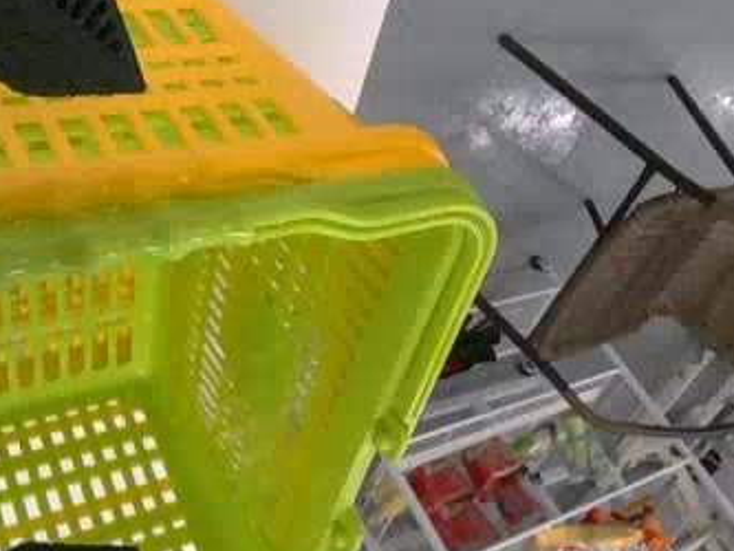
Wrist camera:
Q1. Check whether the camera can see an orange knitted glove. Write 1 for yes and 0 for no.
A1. 0

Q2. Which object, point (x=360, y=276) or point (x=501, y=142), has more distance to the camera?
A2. point (x=501, y=142)

